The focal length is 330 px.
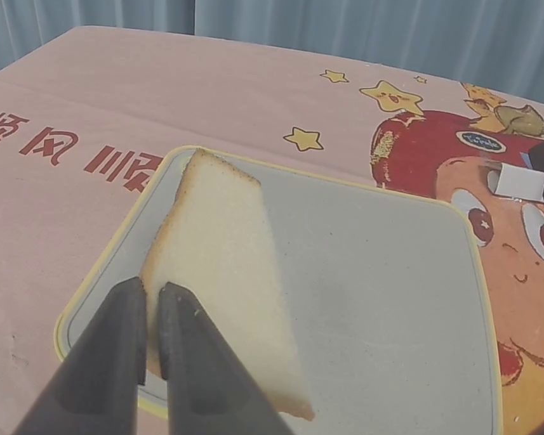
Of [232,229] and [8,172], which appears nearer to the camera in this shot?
[232,229]

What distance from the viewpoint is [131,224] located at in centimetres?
21.9

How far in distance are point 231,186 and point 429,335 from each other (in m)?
0.164

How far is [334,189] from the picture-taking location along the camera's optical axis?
0.914ft

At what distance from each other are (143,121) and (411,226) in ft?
0.836

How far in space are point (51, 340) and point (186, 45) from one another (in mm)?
428

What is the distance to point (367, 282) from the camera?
0.228 m

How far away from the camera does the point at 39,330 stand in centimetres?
16.0

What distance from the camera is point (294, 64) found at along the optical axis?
432mm

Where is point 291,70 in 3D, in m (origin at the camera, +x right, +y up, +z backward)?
(0.033, 0.188, -0.417)

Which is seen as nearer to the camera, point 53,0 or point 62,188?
point 62,188

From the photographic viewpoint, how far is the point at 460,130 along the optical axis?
381 millimetres

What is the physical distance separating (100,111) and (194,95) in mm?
107

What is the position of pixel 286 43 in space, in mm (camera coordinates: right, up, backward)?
(70, 519, -941)

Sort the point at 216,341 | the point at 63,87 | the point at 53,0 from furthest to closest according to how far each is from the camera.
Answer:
the point at 53,0
the point at 63,87
the point at 216,341

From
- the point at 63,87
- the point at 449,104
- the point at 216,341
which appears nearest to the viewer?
the point at 216,341

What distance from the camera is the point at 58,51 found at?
377 millimetres

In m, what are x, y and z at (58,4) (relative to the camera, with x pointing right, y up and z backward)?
(-0.760, 0.770, -0.862)

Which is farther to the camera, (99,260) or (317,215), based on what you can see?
(317,215)

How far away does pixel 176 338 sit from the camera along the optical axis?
0.079 metres

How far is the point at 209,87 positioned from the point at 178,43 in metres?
0.149

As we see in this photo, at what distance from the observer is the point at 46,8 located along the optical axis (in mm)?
854

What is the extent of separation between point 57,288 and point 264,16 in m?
0.932
